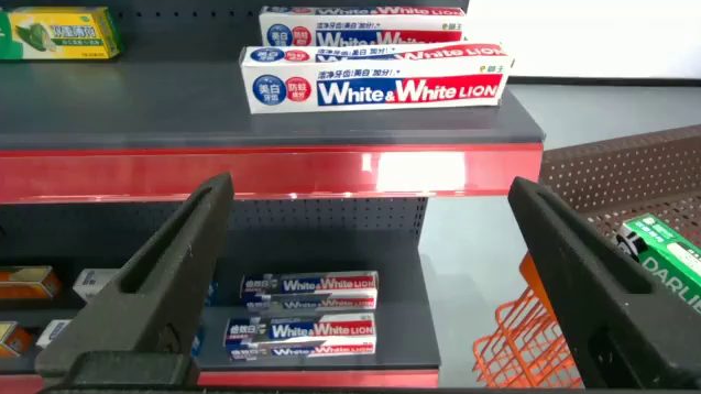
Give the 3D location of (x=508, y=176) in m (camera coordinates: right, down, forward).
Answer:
(0.125, -0.016, 0.287)

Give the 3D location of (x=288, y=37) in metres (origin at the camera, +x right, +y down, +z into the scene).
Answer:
(-0.064, -0.165, 0.373)

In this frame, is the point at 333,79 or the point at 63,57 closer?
the point at 333,79

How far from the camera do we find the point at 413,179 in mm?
288

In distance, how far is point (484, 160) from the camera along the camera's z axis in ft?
0.923

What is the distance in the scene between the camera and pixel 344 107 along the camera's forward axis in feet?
1.001

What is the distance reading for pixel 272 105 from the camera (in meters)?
0.301

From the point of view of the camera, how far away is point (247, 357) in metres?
0.552

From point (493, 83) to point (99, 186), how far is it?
0.329 metres

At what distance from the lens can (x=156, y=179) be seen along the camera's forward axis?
282 millimetres

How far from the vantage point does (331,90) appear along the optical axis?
29.4cm

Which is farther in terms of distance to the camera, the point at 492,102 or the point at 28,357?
the point at 28,357

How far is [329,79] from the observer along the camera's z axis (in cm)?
28.7

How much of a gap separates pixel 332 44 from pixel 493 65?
16.9cm

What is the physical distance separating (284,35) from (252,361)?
46.4 cm

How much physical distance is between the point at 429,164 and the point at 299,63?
5.03 inches

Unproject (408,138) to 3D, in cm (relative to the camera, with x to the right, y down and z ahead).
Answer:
(4.4, -4.5, 27.4)

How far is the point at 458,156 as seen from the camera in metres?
0.280

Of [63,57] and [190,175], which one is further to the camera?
[63,57]

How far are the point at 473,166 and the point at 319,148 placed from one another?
12.1 cm

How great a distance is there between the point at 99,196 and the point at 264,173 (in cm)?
13.5
